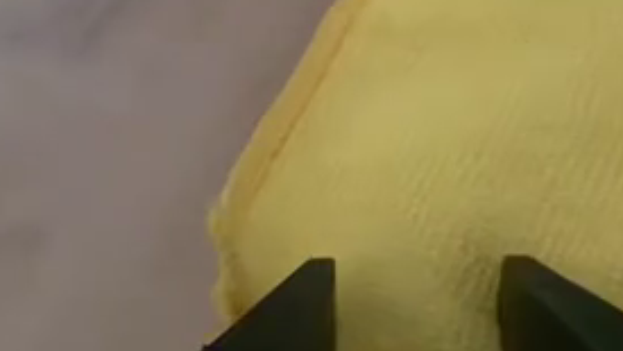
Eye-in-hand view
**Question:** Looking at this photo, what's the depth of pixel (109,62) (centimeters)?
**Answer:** Estimated at 15.6 centimeters.

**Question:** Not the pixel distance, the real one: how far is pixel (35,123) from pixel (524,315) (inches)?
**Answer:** Straight line: 4.3 inches.

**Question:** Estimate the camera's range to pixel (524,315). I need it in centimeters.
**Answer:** 9.2 centimeters from the camera.

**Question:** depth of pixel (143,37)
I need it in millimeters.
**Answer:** I'd say 157 millimeters.

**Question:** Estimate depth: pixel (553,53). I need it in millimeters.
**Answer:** 123 millimeters or so.

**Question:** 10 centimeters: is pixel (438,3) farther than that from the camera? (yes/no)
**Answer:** yes

